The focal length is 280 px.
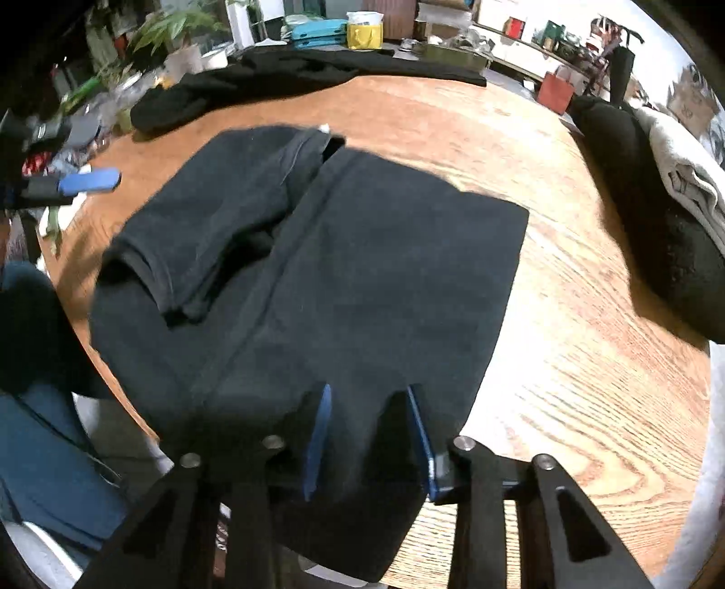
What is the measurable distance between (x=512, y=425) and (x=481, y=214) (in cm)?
15.3

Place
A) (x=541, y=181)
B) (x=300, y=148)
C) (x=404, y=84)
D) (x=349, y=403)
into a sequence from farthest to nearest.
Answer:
1. (x=404, y=84)
2. (x=541, y=181)
3. (x=300, y=148)
4. (x=349, y=403)

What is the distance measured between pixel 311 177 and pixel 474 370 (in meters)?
0.17

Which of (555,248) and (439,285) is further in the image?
(555,248)

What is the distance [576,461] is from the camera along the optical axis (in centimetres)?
14.3

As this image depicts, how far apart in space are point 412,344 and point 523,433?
10.6 centimetres

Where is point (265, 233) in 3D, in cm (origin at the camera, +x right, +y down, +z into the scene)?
(-6.5, -5.4, 17.0)

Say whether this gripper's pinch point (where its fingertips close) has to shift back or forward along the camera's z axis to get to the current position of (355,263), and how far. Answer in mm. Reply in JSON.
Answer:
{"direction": "forward", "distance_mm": 32}

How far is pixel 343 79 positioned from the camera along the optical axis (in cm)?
31.8

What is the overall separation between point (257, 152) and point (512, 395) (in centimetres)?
26.7

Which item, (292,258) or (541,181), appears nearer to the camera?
(292,258)

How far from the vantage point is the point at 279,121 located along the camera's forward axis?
0.28m

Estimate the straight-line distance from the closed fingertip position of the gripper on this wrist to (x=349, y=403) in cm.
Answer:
1.0

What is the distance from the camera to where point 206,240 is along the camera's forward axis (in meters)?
0.15

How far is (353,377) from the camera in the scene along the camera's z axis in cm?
13.5

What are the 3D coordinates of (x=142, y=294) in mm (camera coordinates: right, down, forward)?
(-162, -15, 156)

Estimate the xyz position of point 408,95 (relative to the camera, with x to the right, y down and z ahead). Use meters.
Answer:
(0.067, -0.327, 0.316)

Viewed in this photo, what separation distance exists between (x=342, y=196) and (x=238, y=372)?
129 mm

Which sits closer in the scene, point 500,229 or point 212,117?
point 500,229

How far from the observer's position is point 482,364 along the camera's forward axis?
0.14 meters

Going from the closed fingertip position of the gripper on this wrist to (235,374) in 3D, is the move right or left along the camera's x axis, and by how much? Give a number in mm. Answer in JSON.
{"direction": "left", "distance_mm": 69}

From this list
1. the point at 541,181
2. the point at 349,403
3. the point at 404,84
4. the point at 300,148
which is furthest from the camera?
the point at 404,84

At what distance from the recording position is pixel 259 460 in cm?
6.4

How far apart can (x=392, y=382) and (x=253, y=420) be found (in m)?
0.07

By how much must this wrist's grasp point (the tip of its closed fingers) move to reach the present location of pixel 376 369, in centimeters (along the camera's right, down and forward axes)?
(0.5, -1.0, 0.8)

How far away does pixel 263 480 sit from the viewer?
0.187ft

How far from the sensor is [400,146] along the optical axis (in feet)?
0.84
